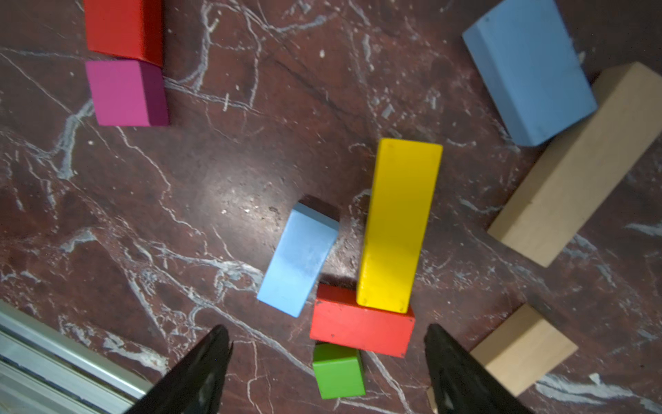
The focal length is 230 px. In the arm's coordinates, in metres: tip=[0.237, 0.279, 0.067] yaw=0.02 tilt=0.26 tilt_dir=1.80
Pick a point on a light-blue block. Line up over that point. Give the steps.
Light-blue block: at (297, 261)
Spot straight below the gripper: (332, 267)
Error right in the picture ≈ -0.020 m
Error up in the picture ≈ 0.010 m
Picture right, in the arm's axes = (cos(yaw), sin(yaw)) = (cos(0.02), sin(0.02)) = (1.000, 0.020)
Picture up, in the arm's axes = (-sin(yaw), cos(yaw)) = (-0.020, 1.000)
Move = error right × picture right + error up × picture up = -0.020 × (1.000, 0.020) + 0.010 × (-0.020, 1.000) = (-0.020, 0.010) m
Goal = tip + move = (0.237, 0.279) + (-0.020, 0.010) = (0.217, 0.289) m
Length of the move = √((-0.020)² + 0.010²) = 0.022 m
Lined up before moving (within 0.02 m)? 0.022 ≥ 0.02, so no
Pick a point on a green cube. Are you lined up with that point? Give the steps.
Green cube: at (338, 371)
Spot straight below the gripper: (332, 267)
Error right in the picture ≈ 0.006 m
Error up in the picture ≈ -0.063 m
Picture right, in the arm's axes = (cos(yaw), sin(yaw)) = (cos(0.02), sin(0.02)) = (1.000, 0.020)
Picture up, in the arm's axes = (-sin(yaw), cos(yaw)) = (-0.020, 1.000)
Move = error right × picture right + error up × picture up = 0.006 × (1.000, 0.020) + (-0.063) × (-0.020, 1.000) = (0.007, -0.063) m
Goal = tip + move = (0.237, 0.279) + (0.007, -0.063) = (0.244, 0.216) m
Length of the move = √(0.007² + (-0.063)²) = 0.063 m
Lined up (within 0.02 m)? 0.063 ≥ 0.02, so no
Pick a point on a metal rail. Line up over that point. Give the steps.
Metal rail: at (53, 358)
Spot straight below the gripper: (332, 267)
Error right in the picture ≈ -0.229 m
Error up in the picture ≈ -0.089 m
Picture right, in the arm's axes = (cos(yaw), sin(yaw)) = (cos(0.02), sin(0.02)) = (1.000, 0.020)
Picture up, in the arm's axes = (-sin(yaw), cos(yaw)) = (-0.020, 1.000)
Move = error right × picture right + error up × picture up = -0.229 × (1.000, 0.020) + (-0.089) × (-0.020, 1.000) = (-0.227, -0.094) m
Goal = tip + move = (0.237, 0.279) + (-0.227, -0.094) = (0.010, 0.185) m
Length of the move = √((-0.227)² + (-0.094)²) = 0.246 m
Lined up before moving (within 0.02 m)? 0.246 ≥ 0.02, so no
